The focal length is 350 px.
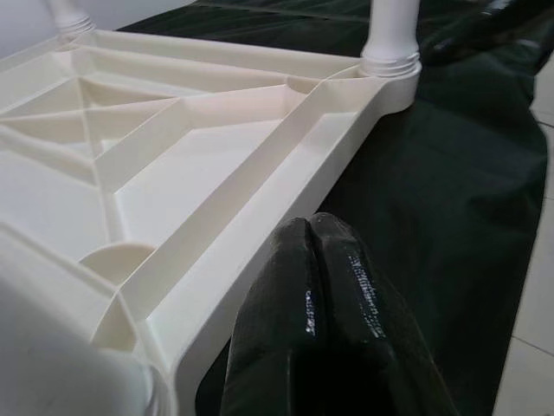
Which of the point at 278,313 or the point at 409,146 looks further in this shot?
the point at 409,146

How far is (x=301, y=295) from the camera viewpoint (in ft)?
0.202

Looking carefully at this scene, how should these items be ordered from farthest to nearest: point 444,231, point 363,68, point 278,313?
point 363,68
point 444,231
point 278,313

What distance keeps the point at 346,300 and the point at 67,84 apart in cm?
39.0

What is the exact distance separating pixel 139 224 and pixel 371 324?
18.8cm

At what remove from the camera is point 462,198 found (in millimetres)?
228

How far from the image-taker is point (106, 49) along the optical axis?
0.412 meters

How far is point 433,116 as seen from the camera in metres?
0.291

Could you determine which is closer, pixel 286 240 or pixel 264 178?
pixel 286 240

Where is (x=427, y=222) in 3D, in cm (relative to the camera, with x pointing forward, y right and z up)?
(21.8, 9.0, -0.9)

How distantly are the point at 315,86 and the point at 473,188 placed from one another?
0.137 m

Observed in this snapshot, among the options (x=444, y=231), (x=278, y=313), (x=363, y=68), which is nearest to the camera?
(x=278, y=313)

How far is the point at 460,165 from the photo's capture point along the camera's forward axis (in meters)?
0.250

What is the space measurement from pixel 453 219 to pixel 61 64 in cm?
45.0

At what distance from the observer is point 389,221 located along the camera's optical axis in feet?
0.726

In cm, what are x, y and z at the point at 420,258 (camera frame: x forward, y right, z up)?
(20.0, 7.9, -2.9)

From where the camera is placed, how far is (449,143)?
0.267m

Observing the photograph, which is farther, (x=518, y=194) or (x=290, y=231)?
(x=518, y=194)

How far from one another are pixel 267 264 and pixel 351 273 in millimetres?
18

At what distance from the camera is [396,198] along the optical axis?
0.768 ft

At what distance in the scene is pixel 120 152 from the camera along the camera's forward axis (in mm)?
247

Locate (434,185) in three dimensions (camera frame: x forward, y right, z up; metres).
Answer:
(0.239, 0.104, 0.015)
